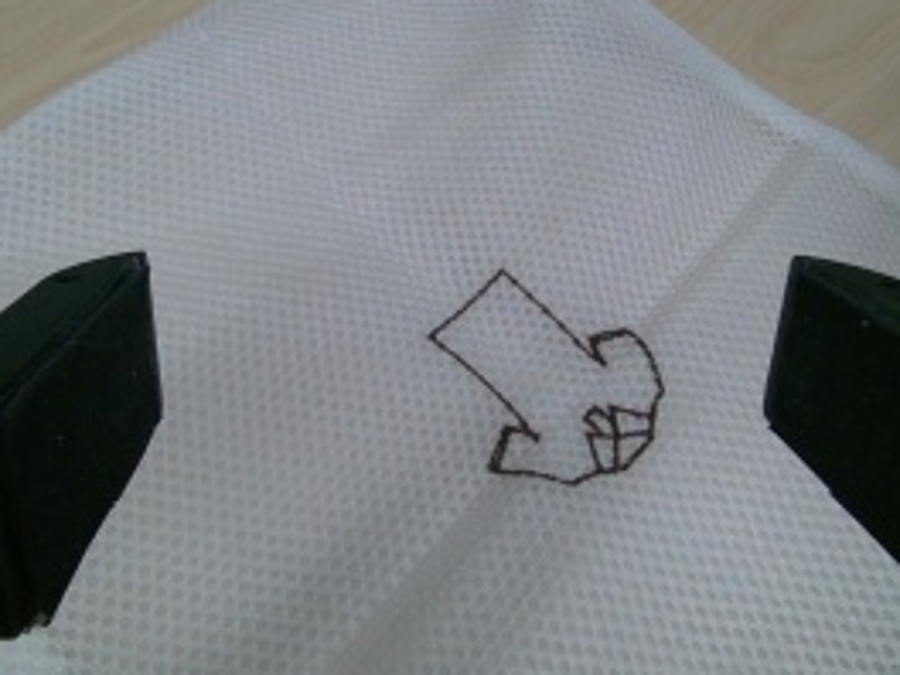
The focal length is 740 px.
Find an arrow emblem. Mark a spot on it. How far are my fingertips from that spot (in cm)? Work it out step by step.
Where the fingertips would meet: at (479, 332), depth ≈ 11.2 cm
Arrow emblem: at (553, 383), depth ≈ 21.5 cm
Forward = object depth − fingertip depth = 21.5 − 11.2 = 10.3 cm
Right of the fingertips ≈ 3.1 cm
Down from the fingertips ≈ 2.1 cm
Straight-line distance = √(forward² + right² + down²) = √(10.3² + 3.1² + 2.1²) = 11.0 cm
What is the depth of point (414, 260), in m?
0.235
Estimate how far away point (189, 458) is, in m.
0.198
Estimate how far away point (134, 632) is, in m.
0.176
